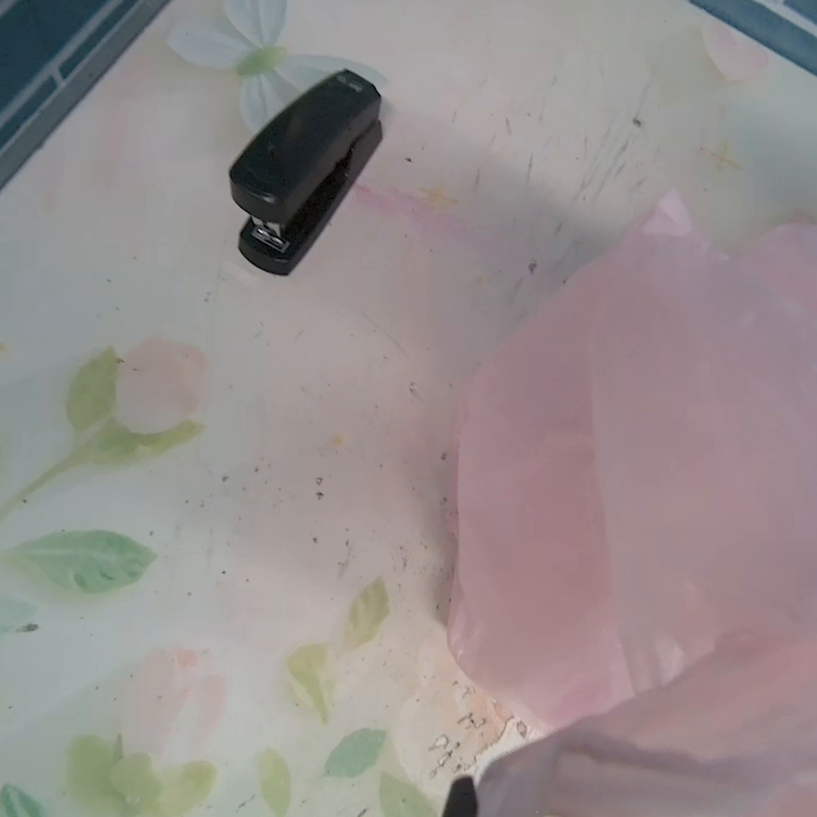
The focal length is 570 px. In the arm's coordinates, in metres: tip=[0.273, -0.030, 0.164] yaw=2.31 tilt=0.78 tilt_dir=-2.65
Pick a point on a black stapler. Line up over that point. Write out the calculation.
Black stapler: pixel (306, 168)
Where the gripper would land: (470, 802)
Gap right in the image ≈ -0.048 m
Gap up in the image ≈ 0.225 m
Image right, in the arm's axes = (cos(yaw), sin(yaw)) = (cos(2.31), sin(2.31)) = (-0.674, 0.739)
Image up, in the arm's axes = (-sin(yaw), cos(yaw)) = (-0.739, -0.674)
Move = gap right × image right + gap up × image up = -0.048 × (-0.674, 0.739) + 0.225 × (-0.739, -0.674) = (-0.134, -0.187) m
Target = tip + move = (0.273, -0.030) + (-0.134, -0.187) = (0.139, -0.217) m
Length of the move = √((-0.134)² + (-0.187)²) = 0.230 m
Lined up before moving (within 0.02 m)? 0.230 ≥ 0.02, so no
